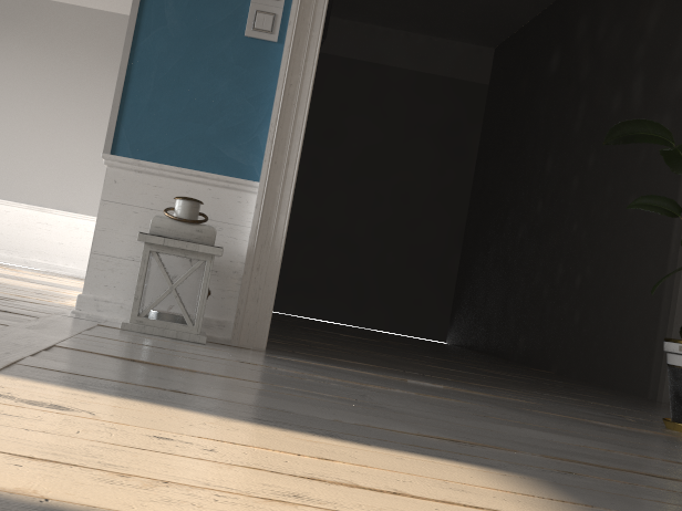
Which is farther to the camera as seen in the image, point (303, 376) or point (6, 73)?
point (6, 73)

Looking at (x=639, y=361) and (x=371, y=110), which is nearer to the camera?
(x=639, y=361)

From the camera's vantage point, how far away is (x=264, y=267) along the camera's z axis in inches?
140

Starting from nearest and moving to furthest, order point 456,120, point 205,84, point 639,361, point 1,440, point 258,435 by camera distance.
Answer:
point 1,440 < point 258,435 < point 205,84 < point 639,361 < point 456,120

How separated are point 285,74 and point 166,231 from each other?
774 mm

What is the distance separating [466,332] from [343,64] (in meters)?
2.90

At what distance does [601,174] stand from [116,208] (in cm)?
402

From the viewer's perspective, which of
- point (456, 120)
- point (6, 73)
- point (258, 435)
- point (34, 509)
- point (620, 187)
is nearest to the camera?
point (34, 509)

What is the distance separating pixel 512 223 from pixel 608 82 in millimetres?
1859

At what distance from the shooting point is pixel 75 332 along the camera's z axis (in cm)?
272

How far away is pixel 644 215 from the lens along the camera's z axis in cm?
587

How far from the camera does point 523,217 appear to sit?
8096 millimetres

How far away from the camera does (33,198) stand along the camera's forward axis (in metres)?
9.29

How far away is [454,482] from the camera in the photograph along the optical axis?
140 cm

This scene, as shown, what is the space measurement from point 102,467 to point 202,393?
82 cm

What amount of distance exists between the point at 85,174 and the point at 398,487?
8556 millimetres

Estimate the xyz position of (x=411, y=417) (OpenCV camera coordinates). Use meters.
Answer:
(0.15, 0.35, 2.17)

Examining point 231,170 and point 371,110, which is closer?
point 231,170

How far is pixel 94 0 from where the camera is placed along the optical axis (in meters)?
9.41

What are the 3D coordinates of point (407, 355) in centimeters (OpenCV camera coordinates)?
(35, 53, 529)

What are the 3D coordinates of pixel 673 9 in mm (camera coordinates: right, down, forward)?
(1976, -1472, 5964)

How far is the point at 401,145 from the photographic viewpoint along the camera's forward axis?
32.2 ft

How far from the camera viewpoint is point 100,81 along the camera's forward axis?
30.8ft
